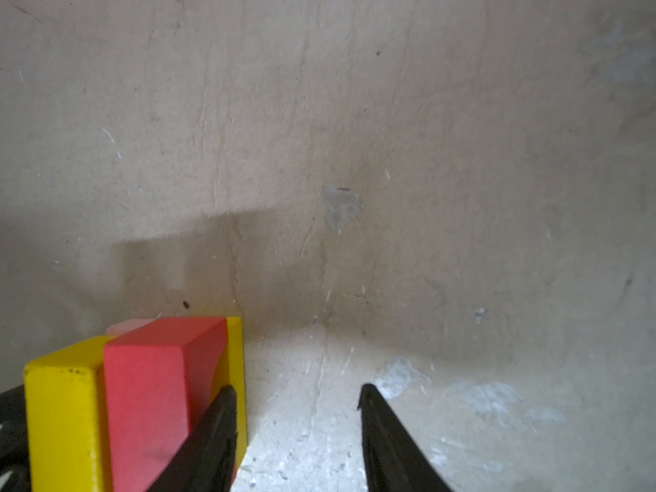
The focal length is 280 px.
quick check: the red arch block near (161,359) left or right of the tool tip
left
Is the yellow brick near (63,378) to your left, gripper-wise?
Yes
